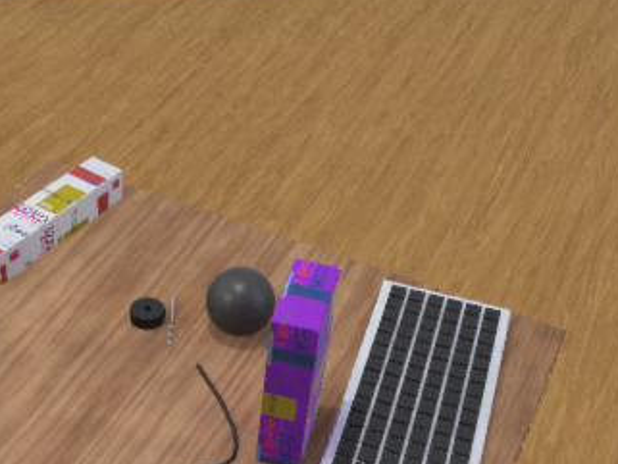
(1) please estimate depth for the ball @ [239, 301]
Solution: 104.3cm or so.
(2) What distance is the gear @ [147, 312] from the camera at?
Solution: The depth is 107.9cm.
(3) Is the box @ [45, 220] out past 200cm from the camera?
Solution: No.
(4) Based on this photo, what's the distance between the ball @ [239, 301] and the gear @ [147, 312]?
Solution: The distance is about 10.1cm.
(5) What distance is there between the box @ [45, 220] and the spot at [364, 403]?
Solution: About 38.9cm apart.
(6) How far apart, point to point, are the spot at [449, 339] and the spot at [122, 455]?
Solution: Looks like 34.1cm.
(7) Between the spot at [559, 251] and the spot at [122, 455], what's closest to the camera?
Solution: The nearer one is the spot at [122, 455].
